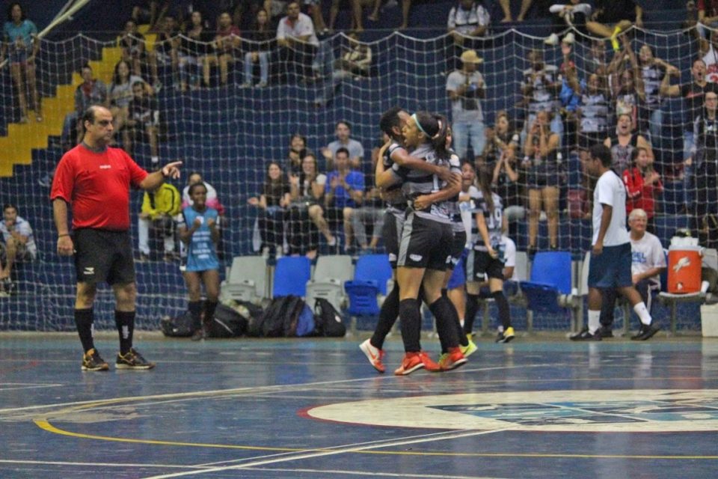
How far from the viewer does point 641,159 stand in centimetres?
1756

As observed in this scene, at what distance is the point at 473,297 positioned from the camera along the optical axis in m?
15.8

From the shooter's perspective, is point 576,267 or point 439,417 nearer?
point 439,417

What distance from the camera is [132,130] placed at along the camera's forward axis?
2222 centimetres

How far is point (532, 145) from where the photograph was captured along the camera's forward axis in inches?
741

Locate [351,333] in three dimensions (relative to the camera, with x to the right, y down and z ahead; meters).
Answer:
(-0.10, 1.18, 18.05)

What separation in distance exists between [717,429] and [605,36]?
1434 centimetres

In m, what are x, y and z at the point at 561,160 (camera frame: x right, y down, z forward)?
(2.65, -1.03, 18.80)

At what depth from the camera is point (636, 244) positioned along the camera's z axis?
53.6ft

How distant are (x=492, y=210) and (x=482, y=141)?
11.4ft

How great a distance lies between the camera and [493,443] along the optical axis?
5.62m

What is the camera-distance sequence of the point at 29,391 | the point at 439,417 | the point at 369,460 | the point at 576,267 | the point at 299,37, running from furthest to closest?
the point at 299,37
the point at 576,267
the point at 29,391
the point at 439,417
the point at 369,460

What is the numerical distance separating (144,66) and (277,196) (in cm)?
440

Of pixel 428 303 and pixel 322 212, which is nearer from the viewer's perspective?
pixel 428 303

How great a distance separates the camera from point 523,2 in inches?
861

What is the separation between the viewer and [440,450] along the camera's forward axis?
5398mm

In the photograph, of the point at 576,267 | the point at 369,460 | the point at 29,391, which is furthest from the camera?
the point at 576,267

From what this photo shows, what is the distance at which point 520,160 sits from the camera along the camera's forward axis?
18922 mm

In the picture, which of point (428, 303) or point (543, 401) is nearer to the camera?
point (543, 401)

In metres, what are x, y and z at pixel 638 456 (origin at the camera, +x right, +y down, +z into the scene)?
(1.01, 0.78, 5.16)

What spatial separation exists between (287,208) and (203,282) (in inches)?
111

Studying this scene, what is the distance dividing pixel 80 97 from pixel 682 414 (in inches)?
682

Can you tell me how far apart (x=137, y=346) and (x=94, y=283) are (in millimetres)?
4422
